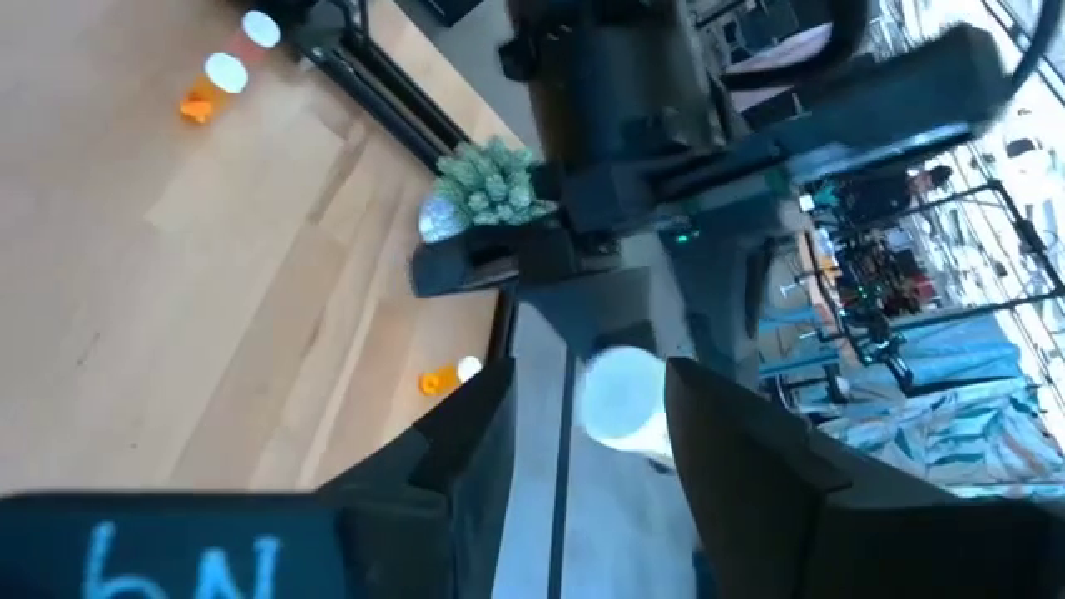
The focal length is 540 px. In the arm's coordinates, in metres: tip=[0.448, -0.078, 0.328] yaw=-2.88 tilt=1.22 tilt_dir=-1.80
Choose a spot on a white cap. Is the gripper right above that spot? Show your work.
White cap: at (227, 74)
Where the gripper would land: (48, 557)
Error right in the picture ≈ -0.047 m, after correcting for the viewing angle (in raw pixels, the point is right of the landing spot)
Error up in the picture ≈ 0.300 m
Picture right, in the arm's axes = (cos(yaw), sin(yaw)) = (cos(-2.88), sin(-2.88)) = (-0.966, -0.259)
Picture up, in the arm's axes = (-sin(yaw), cos(yaw)) = (0.259, -0.966)
Move = error right × picture right + error up × picture up = -0.047 × (-0.966, -0.259) + 0.300 × (0.259, -0.966) = (0.123, -0.278) m
Goal = tip + move = (0.448, -0.078) + (0.123, -0.278) = (0.571, -0.356) m
Distance to move = √(0.123² + (-0.278)²) = 0.304 m
Lined up (within 0.02 m)? 0.304 ≥ 0.02, so no
